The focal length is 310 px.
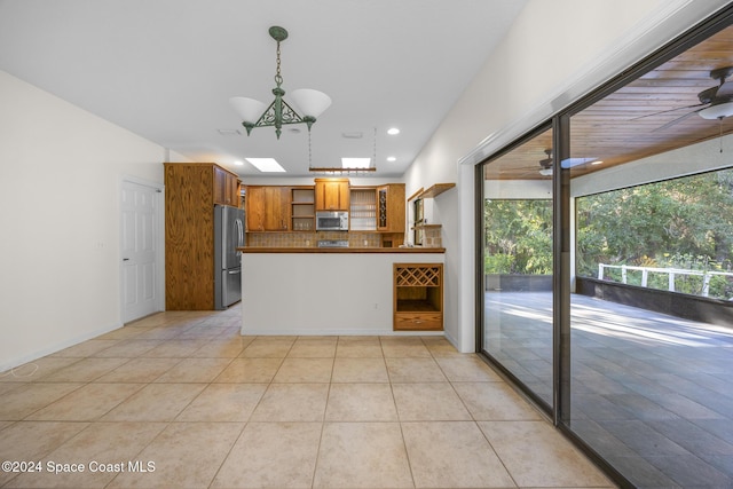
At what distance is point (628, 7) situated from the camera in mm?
1336

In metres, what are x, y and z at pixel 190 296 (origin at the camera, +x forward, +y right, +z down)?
(5.25, -2.97, 0.87)

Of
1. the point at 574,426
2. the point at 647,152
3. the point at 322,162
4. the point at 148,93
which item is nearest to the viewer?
the point at 647,152

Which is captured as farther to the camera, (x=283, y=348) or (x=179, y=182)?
(x=179, y=182)

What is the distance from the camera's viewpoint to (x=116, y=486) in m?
1.53

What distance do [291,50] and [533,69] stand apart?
6.04ft

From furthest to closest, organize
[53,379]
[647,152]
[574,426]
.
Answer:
[53,379], [574,426], [647,152]

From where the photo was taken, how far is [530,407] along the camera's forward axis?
2.25m

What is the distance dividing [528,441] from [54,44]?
445 cm

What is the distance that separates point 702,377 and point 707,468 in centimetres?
51

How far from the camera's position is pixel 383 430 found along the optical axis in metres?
1.97

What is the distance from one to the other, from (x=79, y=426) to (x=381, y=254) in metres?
3.02

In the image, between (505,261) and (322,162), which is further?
(322,162)

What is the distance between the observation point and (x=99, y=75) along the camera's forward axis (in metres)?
2.93

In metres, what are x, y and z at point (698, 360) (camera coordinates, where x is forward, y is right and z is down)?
(1.27, 1.35, 0.47)

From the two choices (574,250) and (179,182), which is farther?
(179,182)

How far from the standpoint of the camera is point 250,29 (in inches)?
90.0

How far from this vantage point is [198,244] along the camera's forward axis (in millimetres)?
5258

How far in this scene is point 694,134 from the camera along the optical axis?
3.99ft

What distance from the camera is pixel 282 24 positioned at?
2238mm

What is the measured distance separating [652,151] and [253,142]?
4922 millimetres

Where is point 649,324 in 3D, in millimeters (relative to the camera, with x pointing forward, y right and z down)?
(1475, 1343, 380)

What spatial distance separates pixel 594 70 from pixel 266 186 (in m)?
6.76
